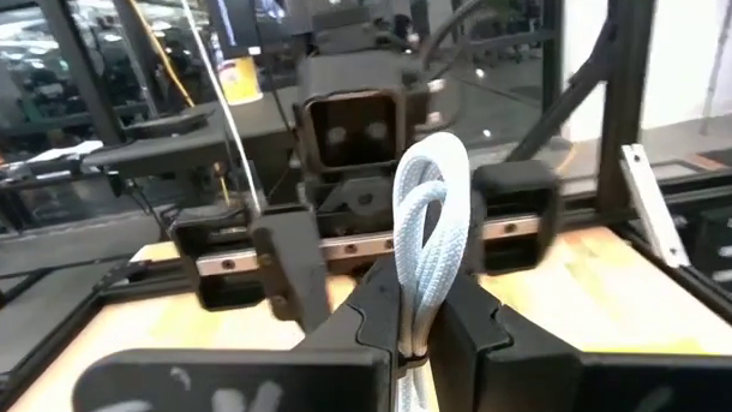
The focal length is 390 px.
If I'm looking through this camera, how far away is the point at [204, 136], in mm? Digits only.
834
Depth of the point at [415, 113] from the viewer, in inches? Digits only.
7.2
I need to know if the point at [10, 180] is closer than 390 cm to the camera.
yes
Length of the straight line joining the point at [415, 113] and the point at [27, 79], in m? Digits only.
4.000
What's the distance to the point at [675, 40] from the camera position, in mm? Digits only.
2938
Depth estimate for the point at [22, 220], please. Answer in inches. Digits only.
130.5
